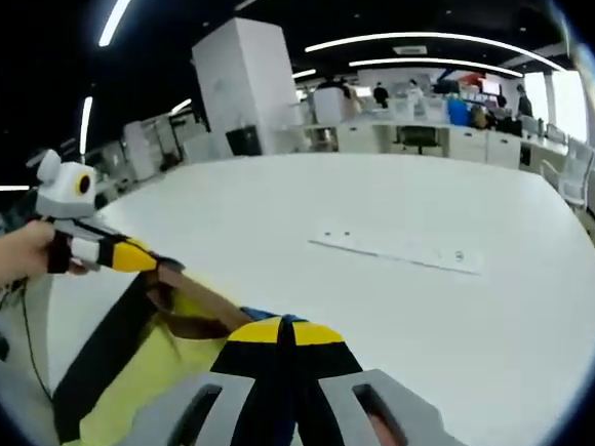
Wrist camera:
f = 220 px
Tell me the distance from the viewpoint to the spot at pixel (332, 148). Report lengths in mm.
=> Seen from the camera, the spot at pixel (332, 148) lies at a depth of 3837mm.
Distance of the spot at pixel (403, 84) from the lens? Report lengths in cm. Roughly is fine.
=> Looking through the camera, the spot at pixel (403, 84) is about 553cm away.
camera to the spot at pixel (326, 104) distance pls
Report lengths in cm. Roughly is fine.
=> The spot at pixel (326, 104) has a depth from the camera of 209cm.
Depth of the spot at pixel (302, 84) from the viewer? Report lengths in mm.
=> Seen from the camera, the spot at pixel (302, 84) lies at a depth of 5731mm.
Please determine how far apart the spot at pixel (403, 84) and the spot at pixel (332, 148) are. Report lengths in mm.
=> The real-world distance between the spot at pixel (403, 84) and the spot at pixel (332, 148) is approximately 4650mm.
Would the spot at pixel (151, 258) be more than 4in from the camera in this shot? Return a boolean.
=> True
